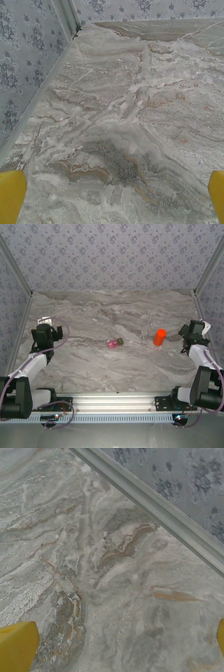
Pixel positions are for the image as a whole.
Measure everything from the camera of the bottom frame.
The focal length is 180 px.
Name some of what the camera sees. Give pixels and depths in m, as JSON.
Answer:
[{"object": "metal rail", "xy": [186, 537], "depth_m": 0.235}]

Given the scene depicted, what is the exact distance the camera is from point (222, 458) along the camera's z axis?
182mm

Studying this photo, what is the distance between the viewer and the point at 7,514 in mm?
271

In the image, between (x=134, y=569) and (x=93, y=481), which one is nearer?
(x=134, y=569)

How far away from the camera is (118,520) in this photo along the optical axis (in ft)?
0.789

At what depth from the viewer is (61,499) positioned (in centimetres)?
26.9

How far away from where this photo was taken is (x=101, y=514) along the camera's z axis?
249 millimetres

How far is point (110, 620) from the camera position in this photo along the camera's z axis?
0.189 meters

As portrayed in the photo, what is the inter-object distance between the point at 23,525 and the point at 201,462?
240 mm

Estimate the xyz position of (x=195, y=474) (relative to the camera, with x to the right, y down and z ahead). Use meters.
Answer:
(0.105, -0.108, 0.220)

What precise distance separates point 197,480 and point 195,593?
143 mm

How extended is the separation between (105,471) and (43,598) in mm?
217

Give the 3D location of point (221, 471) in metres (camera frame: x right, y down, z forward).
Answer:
(0.121, -0.098, 0.190)

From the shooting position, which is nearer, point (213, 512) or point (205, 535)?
point (213, 512)

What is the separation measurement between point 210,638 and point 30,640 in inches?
6.27

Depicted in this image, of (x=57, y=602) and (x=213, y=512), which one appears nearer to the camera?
(x=57, y=602)

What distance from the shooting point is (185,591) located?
19.0 cm

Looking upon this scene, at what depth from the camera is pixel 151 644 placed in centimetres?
17.4
